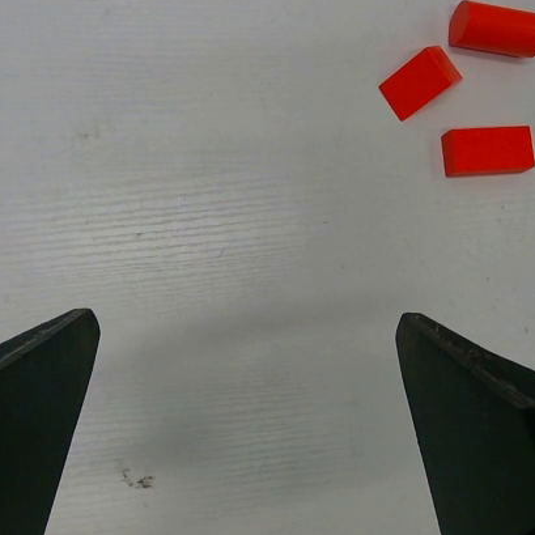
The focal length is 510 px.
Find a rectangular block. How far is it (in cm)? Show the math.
Position in the image: (472, 151)
Opposite edges: (444, 153), (533, 148)
Apparent size = √((533 - 444)² + (153 - 148)²) = 89 px
True size ≈ 5.2 cm
Depth = focal length · true size / apparent size = 510 · 5.2 / 89 = 29.8 cm
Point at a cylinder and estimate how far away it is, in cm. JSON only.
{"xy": [482, 26], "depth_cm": 28.2}
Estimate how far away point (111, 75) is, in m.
0.27
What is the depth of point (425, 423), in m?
0.12
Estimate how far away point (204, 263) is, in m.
0.28
